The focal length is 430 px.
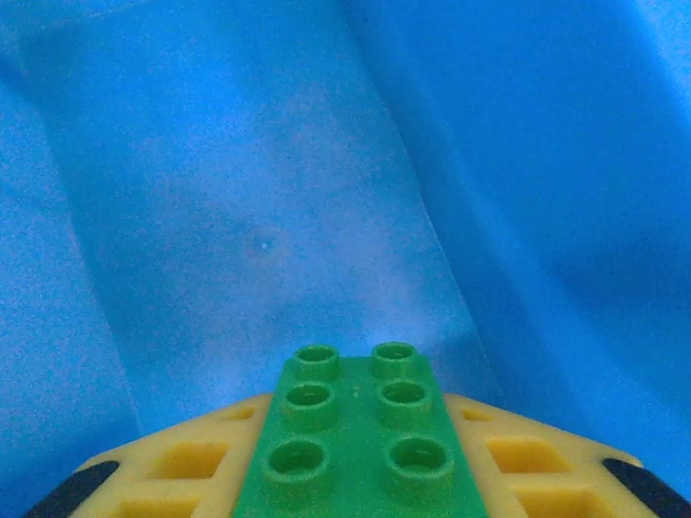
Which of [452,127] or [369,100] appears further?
[369,100]

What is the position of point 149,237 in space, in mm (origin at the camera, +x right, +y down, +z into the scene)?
(-75, -8, 156)

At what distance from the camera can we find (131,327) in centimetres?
15.1

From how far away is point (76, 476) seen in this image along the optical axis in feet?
0.198

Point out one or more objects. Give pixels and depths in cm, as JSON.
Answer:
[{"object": "green lego", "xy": [357, 432], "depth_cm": 6.7}]

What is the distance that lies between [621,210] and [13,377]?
0.462 feet

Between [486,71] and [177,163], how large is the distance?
0.117m

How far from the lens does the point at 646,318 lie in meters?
0.077

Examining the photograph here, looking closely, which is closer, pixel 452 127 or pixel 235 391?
pixel 452 127

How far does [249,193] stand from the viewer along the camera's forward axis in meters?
0.161

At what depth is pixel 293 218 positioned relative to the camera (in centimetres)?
16.0

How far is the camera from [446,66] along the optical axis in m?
0.112

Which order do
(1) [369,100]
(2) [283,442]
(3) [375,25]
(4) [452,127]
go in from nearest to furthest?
(2) [283,442] < (4) [452,127] < (3) [375,25] < (1) [369,100]

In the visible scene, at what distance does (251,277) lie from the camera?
0.157 m

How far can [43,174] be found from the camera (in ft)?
0.493

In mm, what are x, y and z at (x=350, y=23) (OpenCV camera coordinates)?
(0, -94, 167)

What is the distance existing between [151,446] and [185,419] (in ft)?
0.290

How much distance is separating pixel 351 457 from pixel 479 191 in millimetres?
83
